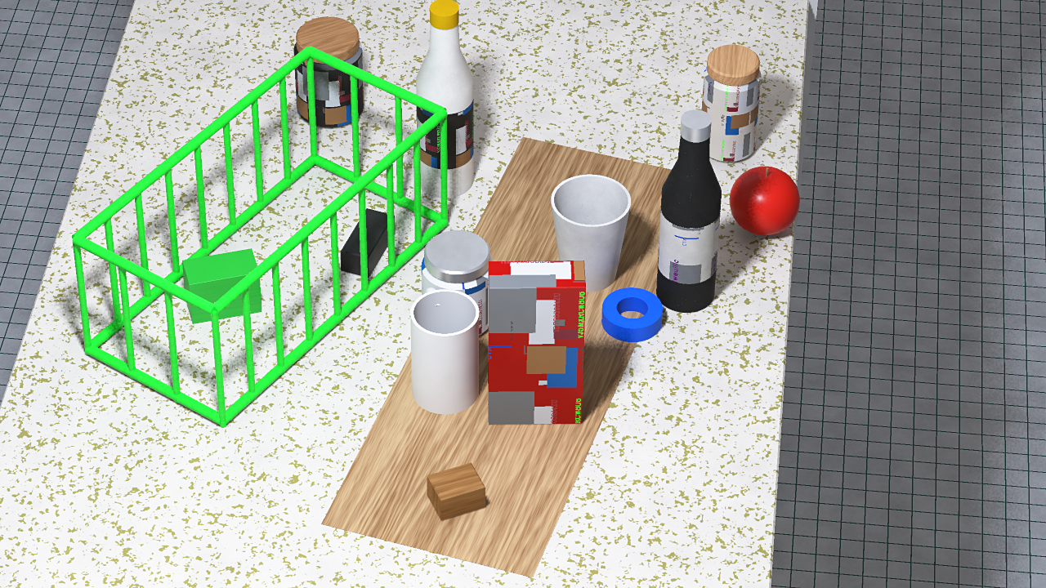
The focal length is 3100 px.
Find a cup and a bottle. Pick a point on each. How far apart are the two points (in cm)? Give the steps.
Cup: pixel (591, 225), depth: about 311.5 cm
Bottle: pixel (450, 93), depth: about 320.4 cm
Offset in the image plane: about 20.0 cm
Depth offset = 320.4 - 311.5 = 8.9 cm
Distance = sqrt(offset in the image plane^2 + depth offset^2) = sqrt(20.0^2 + 8.9^2) = 21.9 cm
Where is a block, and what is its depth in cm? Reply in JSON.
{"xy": [220, 279], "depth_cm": 311.8}
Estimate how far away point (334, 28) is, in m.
3.341
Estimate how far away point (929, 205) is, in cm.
460.8
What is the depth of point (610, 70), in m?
3.462
